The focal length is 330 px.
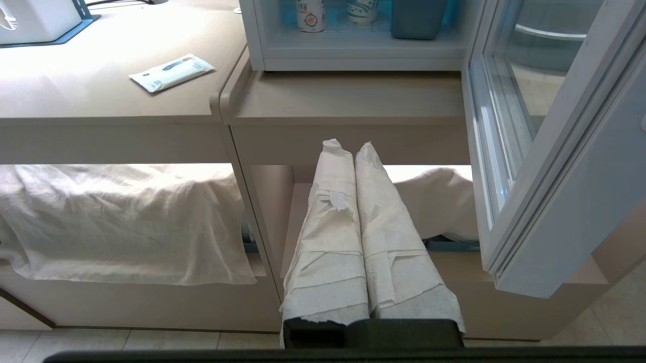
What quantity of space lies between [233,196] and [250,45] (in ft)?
1.30

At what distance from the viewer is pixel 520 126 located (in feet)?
1.11

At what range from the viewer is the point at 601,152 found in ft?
0.53

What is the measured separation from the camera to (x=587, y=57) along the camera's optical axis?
0.504ft

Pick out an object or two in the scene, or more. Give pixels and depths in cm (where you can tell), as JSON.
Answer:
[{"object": "cup", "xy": [310, 15]}, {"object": "door", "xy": [544, 167], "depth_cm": 18.8}]

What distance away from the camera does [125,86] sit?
0.57 m

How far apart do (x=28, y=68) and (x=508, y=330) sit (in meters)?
1.41

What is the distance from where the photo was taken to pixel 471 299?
2.911 ft

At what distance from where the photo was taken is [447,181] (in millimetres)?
746

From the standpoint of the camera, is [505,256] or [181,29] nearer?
[505,256]

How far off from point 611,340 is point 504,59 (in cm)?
119.2

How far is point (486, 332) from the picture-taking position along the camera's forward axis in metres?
1.04

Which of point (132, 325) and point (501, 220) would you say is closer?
point (501, 220)

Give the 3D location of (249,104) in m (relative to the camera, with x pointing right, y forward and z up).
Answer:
(-0.116, 0.516, 0.123)

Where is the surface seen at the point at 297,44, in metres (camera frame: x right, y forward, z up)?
(-0.044, 0.541, 0.228)

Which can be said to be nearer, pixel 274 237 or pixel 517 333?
pixel 274 237

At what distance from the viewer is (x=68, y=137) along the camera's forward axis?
1.762 feet

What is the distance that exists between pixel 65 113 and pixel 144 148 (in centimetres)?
12.4
